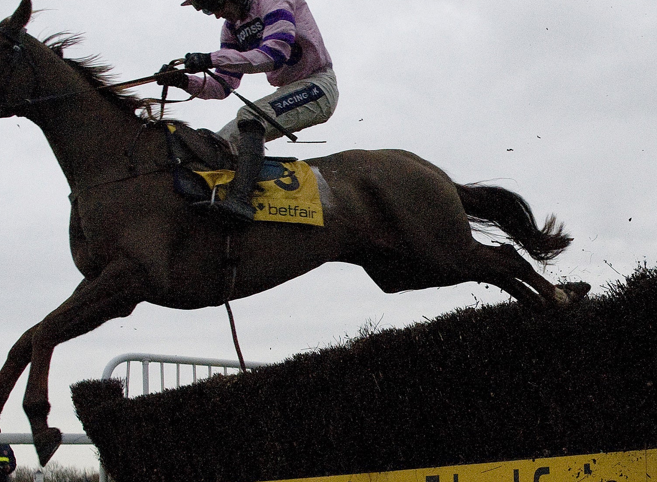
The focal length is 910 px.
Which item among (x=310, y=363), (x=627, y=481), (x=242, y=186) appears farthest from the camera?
(x=310, y=363)

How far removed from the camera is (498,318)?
15.1 ft

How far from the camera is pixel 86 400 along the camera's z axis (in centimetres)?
800

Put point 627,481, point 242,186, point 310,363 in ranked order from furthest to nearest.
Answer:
point 310,363, point 242,186, point 627,481

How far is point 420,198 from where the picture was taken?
5.25m

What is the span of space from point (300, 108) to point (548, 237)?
6.13ft

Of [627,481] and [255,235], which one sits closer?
[627,481]

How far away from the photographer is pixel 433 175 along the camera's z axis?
5377mm

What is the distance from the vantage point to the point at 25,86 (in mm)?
4731

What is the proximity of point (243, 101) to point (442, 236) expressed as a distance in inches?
54.3

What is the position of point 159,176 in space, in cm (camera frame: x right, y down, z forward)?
(-86, -33, 472)

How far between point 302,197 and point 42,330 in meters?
1.47

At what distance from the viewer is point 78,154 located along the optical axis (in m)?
4.74

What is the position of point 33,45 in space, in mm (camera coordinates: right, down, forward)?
(-1544, -1023, 4859)

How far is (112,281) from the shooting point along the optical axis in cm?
439

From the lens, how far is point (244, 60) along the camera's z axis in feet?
15.2

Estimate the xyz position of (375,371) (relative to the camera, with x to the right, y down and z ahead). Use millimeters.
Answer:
(272, 752, 5234)

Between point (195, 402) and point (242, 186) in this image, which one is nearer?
point (242, 186)

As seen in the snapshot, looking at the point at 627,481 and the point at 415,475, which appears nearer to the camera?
the point at 627,481

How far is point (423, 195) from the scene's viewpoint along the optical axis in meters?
5.26

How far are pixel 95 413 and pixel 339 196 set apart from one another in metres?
3.85

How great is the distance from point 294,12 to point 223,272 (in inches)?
58.5

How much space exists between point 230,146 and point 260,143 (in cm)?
20
